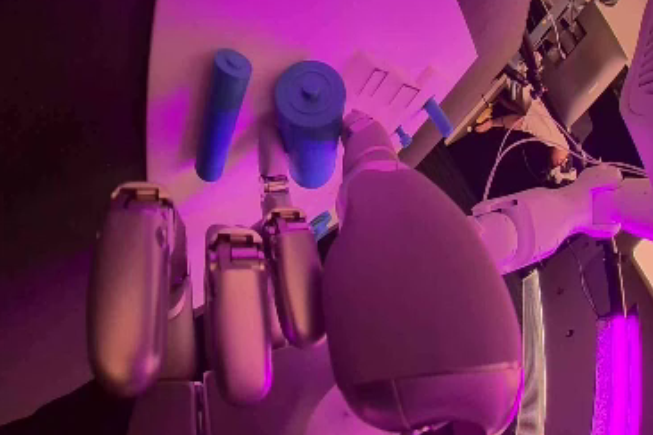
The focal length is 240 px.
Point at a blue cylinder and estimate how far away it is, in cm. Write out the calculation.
Location: (222, 114)
Edge pixels: (210, 182), (235, 51)
Span in the image = √((235 − 210)² + (182 − 51)²) = 133 px
True span ≈ 4.9 cm
Depth = focal length × true span ÷ span in the image = 240 × 4.9 ÷ 133 = 8.8 cm
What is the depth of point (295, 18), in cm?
8.8
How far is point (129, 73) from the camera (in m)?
0.061
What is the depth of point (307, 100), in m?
0.106
